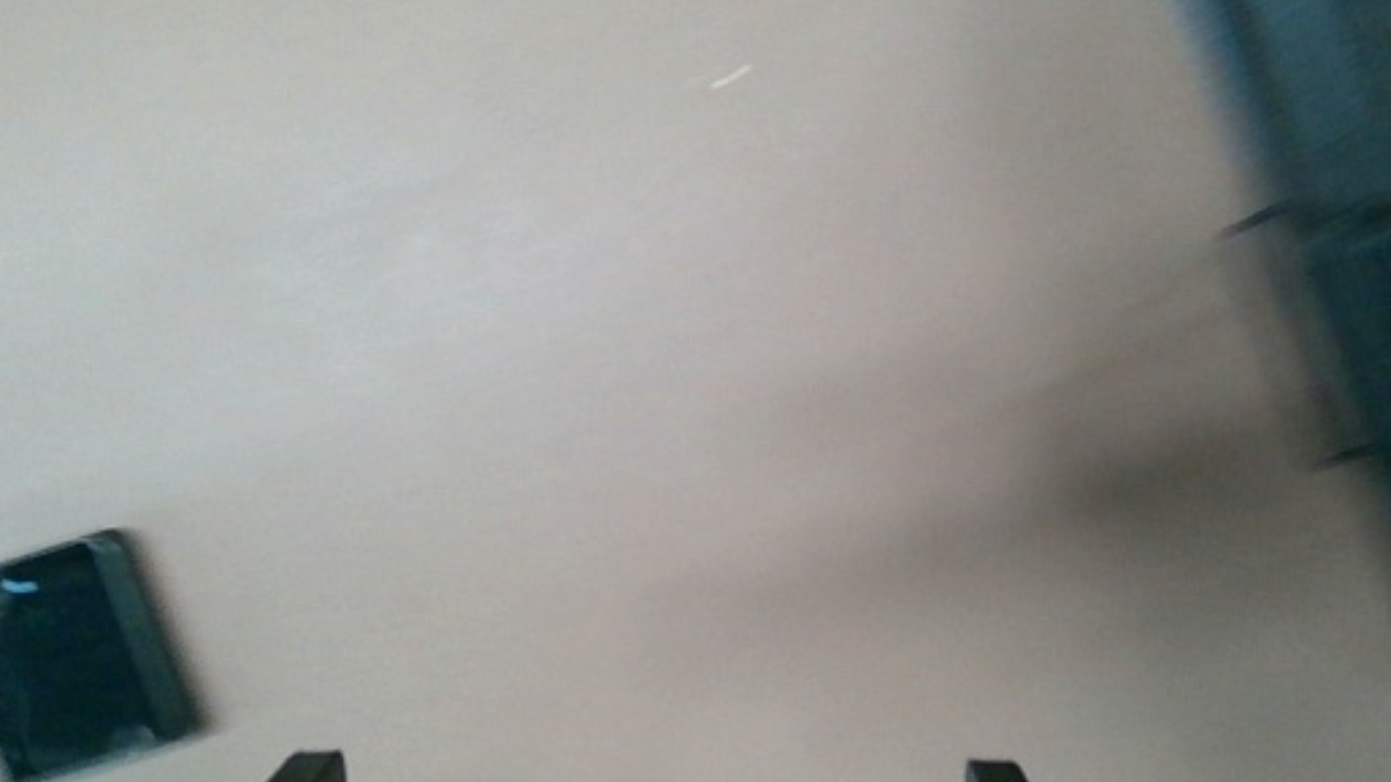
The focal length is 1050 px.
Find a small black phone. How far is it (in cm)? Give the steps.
Pixel: (69, 664)
Endpoints: (24, 557), (107, 760)
Apparent size = sqrt((107 - 24)^2 + (760 - 557)^2) = 219 px
Actual size: about 8.1 cm
Distance = focal length * actual size / apparent size = 1050 * 8.1 / 219 = 38.8 cm
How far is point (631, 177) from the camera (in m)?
0.36
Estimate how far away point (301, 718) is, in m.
0.39
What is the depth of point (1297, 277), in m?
0.35
